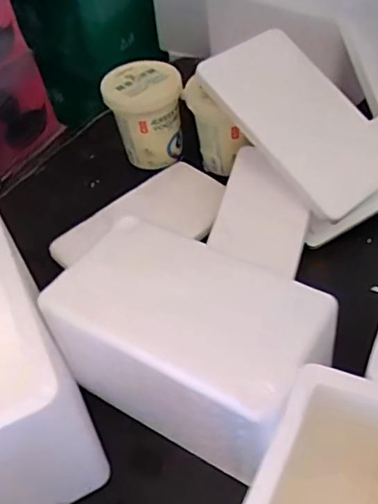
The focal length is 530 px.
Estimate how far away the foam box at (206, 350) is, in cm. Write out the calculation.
Edge pixels: (40, 292), (275, 432)
Real size ≈ 27.6 cm
Apparent size = sqrt((275 - 40)^2 + (432 - 292)^2) = 274 px
Depth = focal length * real size / apparent size = 530 * 27.6 / 274 = 53.4 cm
